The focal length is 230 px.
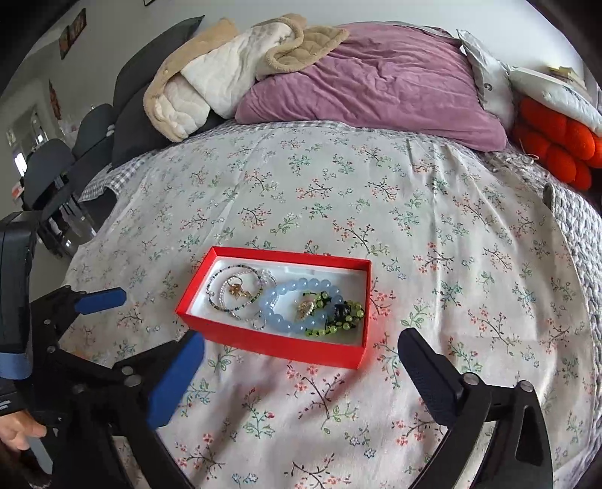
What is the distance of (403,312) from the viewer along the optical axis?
0.234 m

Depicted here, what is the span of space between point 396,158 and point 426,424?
416 mm

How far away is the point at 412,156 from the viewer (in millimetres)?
377

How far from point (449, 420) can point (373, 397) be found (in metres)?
0.145

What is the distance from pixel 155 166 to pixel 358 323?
730 mm

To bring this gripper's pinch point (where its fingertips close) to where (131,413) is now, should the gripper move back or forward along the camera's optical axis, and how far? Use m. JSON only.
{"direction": "back", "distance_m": 0.085}

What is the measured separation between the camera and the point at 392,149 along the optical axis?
394mm

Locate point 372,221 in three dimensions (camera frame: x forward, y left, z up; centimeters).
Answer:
(31.6, -10.1, 6.2)

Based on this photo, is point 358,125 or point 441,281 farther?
point 358,125

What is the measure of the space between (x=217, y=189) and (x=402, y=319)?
1.317 ft

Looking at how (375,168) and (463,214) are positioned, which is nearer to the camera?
(463,214)

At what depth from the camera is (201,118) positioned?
0.615 m

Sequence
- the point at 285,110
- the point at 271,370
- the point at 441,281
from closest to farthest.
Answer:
the point at 271,370, the point at 441,281, the point at 285,110

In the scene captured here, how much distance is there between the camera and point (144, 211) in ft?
1.495

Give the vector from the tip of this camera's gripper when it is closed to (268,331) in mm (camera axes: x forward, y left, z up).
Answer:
(75, 32, -25)

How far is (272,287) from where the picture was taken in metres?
0.234

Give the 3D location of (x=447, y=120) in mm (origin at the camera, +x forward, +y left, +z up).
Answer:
(438, -390, 385)

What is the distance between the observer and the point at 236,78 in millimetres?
541

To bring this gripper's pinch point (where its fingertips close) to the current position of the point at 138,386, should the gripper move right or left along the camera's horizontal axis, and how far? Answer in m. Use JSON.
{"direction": "left", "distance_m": 0.058}

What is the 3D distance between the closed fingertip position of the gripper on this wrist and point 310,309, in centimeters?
7.7

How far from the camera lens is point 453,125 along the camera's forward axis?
0.437 m

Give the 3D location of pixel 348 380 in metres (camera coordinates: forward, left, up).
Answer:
(0.200, -0.045, -0.111)

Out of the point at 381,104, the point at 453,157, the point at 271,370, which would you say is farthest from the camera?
the point at 381,104

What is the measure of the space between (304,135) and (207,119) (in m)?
0.457

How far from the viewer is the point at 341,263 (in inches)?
9.15

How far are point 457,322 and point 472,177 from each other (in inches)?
11.16

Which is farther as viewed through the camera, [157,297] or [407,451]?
[157,297]
